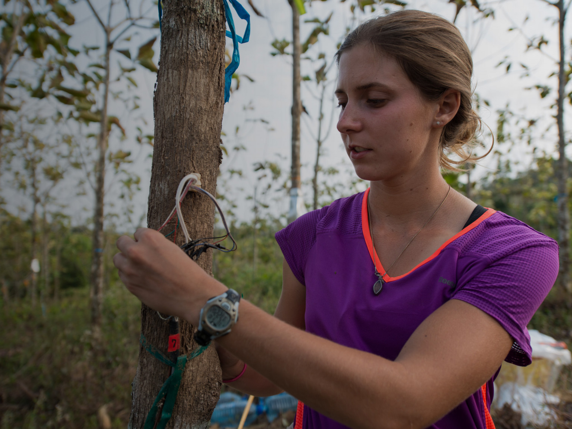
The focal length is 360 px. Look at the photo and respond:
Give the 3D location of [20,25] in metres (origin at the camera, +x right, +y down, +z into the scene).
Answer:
(-3.13, -2.22, 4.08)

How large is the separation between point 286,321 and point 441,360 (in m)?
0.66

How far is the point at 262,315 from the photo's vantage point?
0.73m

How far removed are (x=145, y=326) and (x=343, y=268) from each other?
61cm

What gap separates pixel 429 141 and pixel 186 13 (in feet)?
2.71

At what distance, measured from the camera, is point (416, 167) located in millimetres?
1166

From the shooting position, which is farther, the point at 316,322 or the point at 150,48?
the point at 150,48

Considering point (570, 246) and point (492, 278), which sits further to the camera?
point (570, 246)

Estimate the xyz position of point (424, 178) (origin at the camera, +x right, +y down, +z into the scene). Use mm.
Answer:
(440, -114, 1192)

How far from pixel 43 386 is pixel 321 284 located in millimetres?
4177

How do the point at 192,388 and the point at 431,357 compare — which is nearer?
the point at 431,357

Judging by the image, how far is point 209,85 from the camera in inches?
42.2

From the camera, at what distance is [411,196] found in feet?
3.97

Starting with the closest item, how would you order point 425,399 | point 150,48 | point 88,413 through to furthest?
1. point 425,399
2. point 150,48
3. point 88,413

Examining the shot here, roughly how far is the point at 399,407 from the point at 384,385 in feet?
0.18

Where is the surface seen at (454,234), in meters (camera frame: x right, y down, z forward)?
(0.48, 0.06, 1.08)

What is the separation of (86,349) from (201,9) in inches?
183

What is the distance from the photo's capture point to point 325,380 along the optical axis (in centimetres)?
68

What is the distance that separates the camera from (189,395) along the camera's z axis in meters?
1.01

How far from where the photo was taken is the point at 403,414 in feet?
2.29

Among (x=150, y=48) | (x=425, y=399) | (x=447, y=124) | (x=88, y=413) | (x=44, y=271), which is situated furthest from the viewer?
(x=44, y=271)

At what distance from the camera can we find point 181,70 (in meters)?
1.03

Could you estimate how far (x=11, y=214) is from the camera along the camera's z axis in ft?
28.3
